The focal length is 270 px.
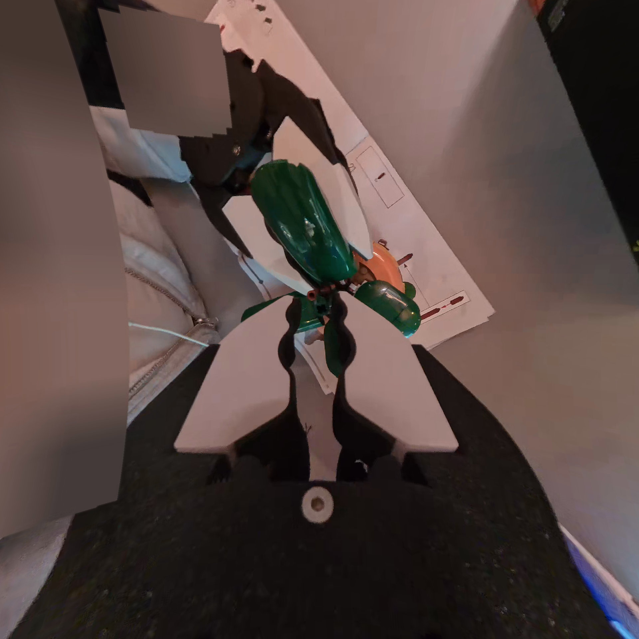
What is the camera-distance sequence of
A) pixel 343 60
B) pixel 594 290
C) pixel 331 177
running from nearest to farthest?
pixel 331 177, pixel 594 290, pixel 343 60

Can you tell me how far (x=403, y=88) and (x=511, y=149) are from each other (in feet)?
0.341

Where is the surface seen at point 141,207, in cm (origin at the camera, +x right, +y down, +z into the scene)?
(-18.8, -11.8, 28.4)

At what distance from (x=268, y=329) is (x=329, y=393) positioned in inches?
8.57

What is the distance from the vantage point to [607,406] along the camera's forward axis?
0.227m

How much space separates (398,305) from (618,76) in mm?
184

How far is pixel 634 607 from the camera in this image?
243 millimetres

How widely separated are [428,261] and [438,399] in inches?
7.90

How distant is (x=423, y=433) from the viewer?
0.215 feet

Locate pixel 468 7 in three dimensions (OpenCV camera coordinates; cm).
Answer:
(11.5, -24.0, 20.7)

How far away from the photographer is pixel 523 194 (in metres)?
0.218

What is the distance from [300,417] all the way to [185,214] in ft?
0.900

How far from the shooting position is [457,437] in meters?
0.065

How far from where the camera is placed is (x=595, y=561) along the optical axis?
248 mm

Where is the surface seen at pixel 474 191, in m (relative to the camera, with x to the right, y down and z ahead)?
(0.131, -0.109, 0.227)

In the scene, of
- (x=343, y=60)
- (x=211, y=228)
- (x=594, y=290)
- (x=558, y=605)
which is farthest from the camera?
(x=211, y=228)

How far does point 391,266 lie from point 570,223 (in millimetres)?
152

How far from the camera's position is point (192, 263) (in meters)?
0.323

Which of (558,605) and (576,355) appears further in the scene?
(576,355)

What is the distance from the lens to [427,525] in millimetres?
47

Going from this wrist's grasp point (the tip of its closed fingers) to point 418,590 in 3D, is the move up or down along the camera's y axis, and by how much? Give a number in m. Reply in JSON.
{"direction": "down", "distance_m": 0.051}

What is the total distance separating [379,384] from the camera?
7.9cm

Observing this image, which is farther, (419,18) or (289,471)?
(289,471)

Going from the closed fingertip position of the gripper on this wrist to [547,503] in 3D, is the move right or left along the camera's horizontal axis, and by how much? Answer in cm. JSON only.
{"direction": "right", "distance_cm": 4.7}

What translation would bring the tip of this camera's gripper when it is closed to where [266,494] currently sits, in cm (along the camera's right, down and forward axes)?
(-0.9, 4.3, -9.3)

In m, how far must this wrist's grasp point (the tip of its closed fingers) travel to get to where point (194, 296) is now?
0.221

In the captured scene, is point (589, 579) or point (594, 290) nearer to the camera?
point (594, 290)
